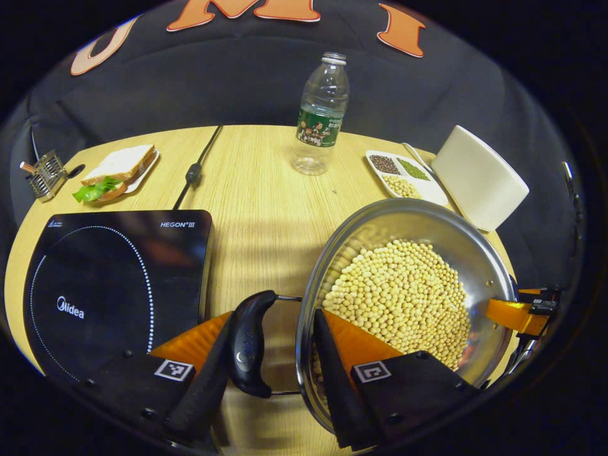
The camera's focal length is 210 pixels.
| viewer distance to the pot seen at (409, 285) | 7.9 inches |
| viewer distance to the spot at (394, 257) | 8.5 inches |
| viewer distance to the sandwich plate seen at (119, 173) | 7.8 inches |
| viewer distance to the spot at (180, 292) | 4.8 inches |
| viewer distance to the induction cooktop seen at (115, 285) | 4.1 inches |
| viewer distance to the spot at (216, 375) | 2.6 inches |
